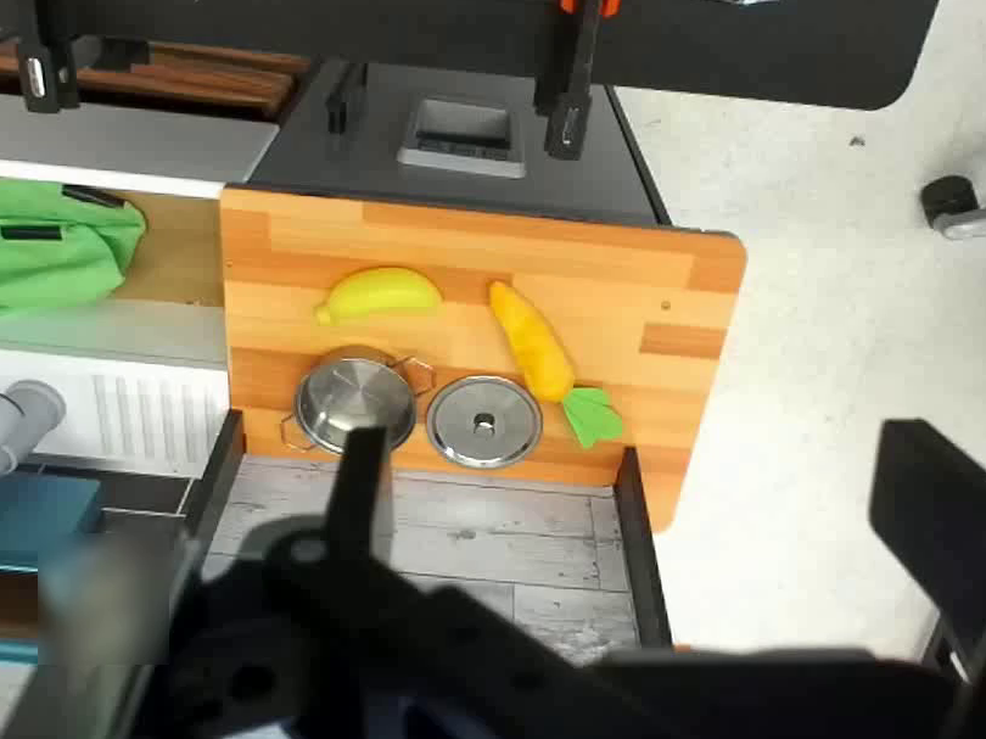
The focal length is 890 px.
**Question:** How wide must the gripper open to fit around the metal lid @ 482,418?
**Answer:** 9.6 centimetres

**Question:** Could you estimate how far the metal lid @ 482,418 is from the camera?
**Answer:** 74.9 centimetres

